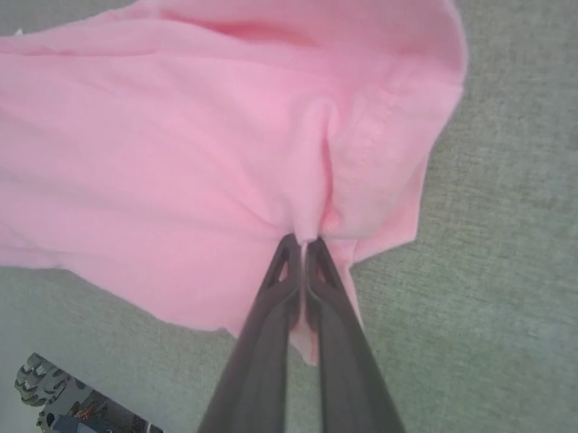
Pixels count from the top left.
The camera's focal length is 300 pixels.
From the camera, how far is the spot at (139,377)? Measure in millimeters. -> 164 millimeters.
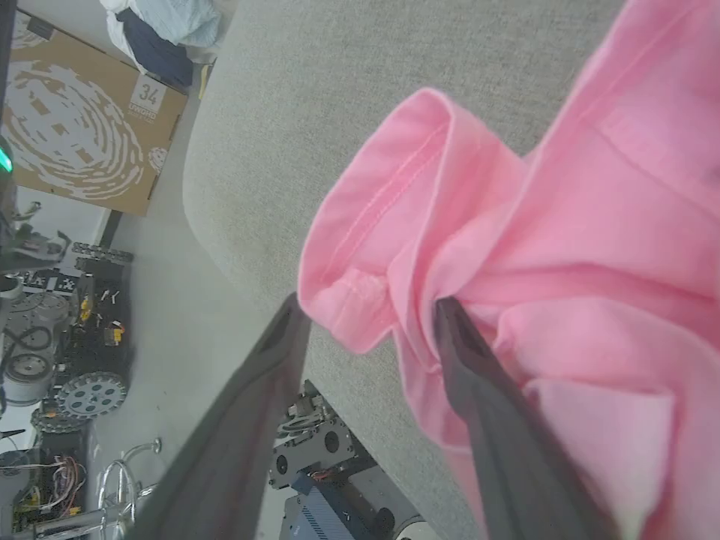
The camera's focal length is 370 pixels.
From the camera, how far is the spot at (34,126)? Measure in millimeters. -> 1249 millimeters.
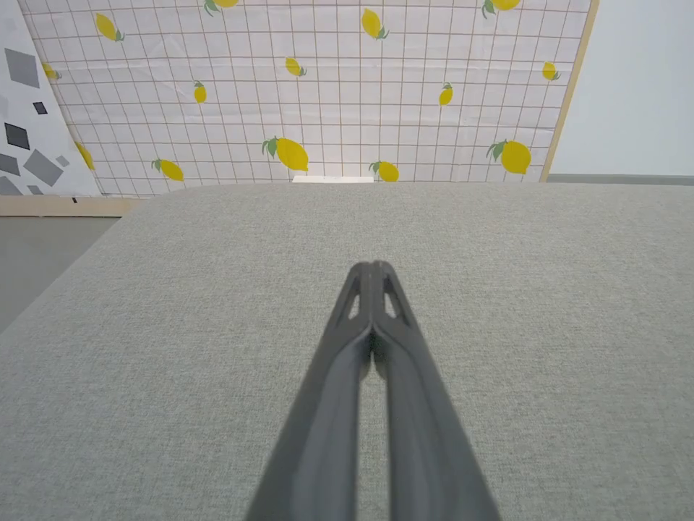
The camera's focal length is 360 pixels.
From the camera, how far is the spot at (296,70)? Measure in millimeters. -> 755 millimeters.
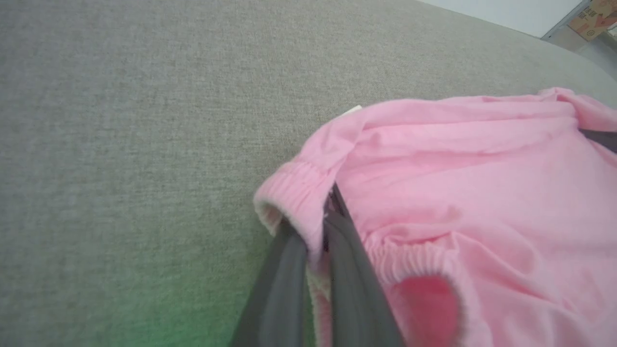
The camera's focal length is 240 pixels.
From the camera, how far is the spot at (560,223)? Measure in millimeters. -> 147 millimeters.
